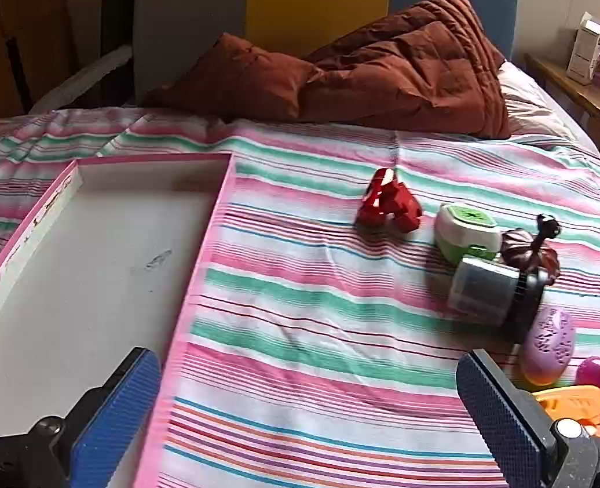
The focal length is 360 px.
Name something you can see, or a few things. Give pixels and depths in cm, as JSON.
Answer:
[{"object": "black cap", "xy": [526, 308], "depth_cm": 19.9}, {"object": "red toy", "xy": [389, 200], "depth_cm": 28.9}, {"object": "rust-brown quilt", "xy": [398, 72], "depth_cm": 42.5}, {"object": "green-and-white box", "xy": [467, 232], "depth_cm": 24.5}]

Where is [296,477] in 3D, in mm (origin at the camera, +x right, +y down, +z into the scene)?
(-2, 123, 159)

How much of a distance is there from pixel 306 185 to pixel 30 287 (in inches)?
10.78

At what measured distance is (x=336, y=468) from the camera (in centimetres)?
16.4

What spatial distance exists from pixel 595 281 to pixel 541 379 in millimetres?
168

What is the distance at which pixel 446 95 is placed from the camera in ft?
1.419

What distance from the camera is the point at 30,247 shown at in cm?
26.2

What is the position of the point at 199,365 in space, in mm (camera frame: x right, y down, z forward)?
(-62, 75, 205)

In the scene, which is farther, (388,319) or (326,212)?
(326,212)

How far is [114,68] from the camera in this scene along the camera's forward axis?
0.856 meters

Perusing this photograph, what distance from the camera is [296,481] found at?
0.157 meters

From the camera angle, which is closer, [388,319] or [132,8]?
[388,319]

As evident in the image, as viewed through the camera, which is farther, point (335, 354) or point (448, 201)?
point (448, 201)

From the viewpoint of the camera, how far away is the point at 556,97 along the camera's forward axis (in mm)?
800

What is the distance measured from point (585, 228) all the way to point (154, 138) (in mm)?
541

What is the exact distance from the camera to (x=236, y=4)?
0.803 meters

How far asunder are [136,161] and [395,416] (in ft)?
1.049

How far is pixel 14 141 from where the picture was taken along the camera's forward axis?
0.442m
